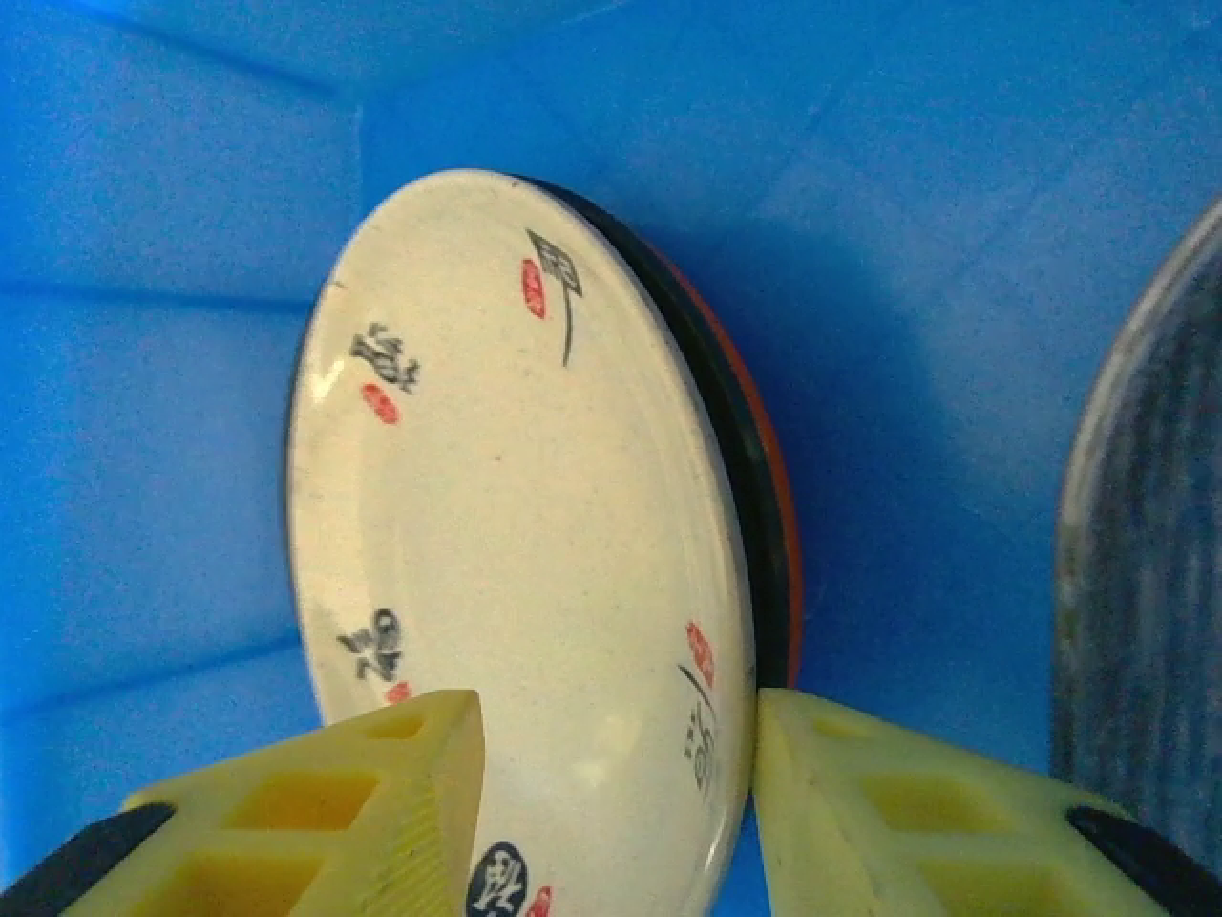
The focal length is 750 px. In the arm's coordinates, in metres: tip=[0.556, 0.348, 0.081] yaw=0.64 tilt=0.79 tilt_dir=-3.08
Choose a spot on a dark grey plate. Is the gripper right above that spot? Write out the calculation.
Dark grey plate: pixel (1146, 554)
Where the gripper would land: (804, 634)
Error right in the image ≈ 0.051 m
Error up in the image ≈ 0.025 m
Image right, in the arm's axes = (cos(yaw), sin(yaw)) = (cos(0.64), sin(0.64)) = (0.802, 0.597)
Image up, in the arm's axes = (-sin(yaw), cos(yaw)) = (-0.597, 0.802)
Move = error right × image right + error up × image up = 0.051 × (0.802, 0.597) + 0.025 × (-0.597, 0.802) = (0.026, 0.050) m
New position = tip + move = (0.556, 0.348) + (0.026, 0.050) = (0.582, 0.398) m
Length of the move = √(0.026² + 0.050²) = 0.056 m
Lined up (within 0.02 m)? 0.056 ≥ 0.02, so no
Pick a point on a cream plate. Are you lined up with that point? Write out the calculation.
Cream plate: pixel (516, 516)
Where the gripper would land: (804, 634)
Error right in the image ≈ -0.056 m
Error up in the image ≈ 0.017 m
Image right, in the arm's axes = (cos(yaw), sin(yaw)) = (cos(0.64), sin(0.64)) = (0.802, 0.597)
Image up, in the arm's axes = (-sin(yaw), cos(yaw)) = (-0.597, 0.802)
Move = error right × image right + error up × image up = -0.056 × (0.802, 0.597) + 0.017 × (-0.597, 0.802) = (-0.055, -0.020) m
New position = tip + move = (0.556, 0.348) + (-0.055, -0.020) = (0.501, 0.328) m
Length of the move = √((-0.055)² + (-0.020)²) = 0.059 m
Lined up (within 0.02 m)? 0.059 ≥ 0.02, so no
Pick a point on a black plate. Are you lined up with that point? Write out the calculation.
Black plate: pixel (755, 478)
Where the gripper would land: (804, 634)
Error right in the image ≈ 0.008 m (as if seen from straight overhead; perspective puts the point's pixel left of the landing spot)
Error up in the image ≈ 0.030 m
Image right, in the arm's axes = (cos(yaw), sin(yaw)) = (cos(0.64), sin(0.64)) = (0.802, 0.597)
Image up, in the arm's axes = (-sin(yaw), cos(yaw)) = (-0.597, 0.802)
Move = error right × image right + error up × image up = 0.008 × (0.802, 0.597) + 0.030 × (-0.597, 0.802) = (-0.011, 0.029) m
New position = tip + move = (0.556, 0.348) + (-0.011, 0.029) = (0.545, 0.377) m
Length of the move = √((-0.011)² + 0.029²) = 0.031 m
Lined up (within 0.02 m)? 0.031 ≥ 0.02, so no
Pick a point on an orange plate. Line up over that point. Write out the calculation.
Orange plate: pixel (787, 574)
Where the gripper would land: (804, 634)
Error right in the image ≈ 0.010 m (as if seen from straight overhead; perspective puts the point's pixel left of the landing spot)
Error up in the image ≈ 0.016 m
Image right, in the arm's axes = (cos(yaw), sin(yaw)) = (cos(0.64), sin(0.64)) = (0.802, 0.597)
Image up, in the arm's axes = (-sin(yaw), cos(yaw)) = (-0.597, 0.802)
Move = error right × image right + error up × image up = 0.010 × (0.802, 0.597) + 0.016 × (-0.597, 0.802) = (-0.002, 0.019) m
New position = tip + move = (0.556, 0.348) + (-0.002, 0.019) = (0.554, 0.367) m
Length of the move = √((-0.002)² + 0.019²) = 0.019 m
Lined up to begin with (within 0.02 m)? 0.019 < 0.02, so yes
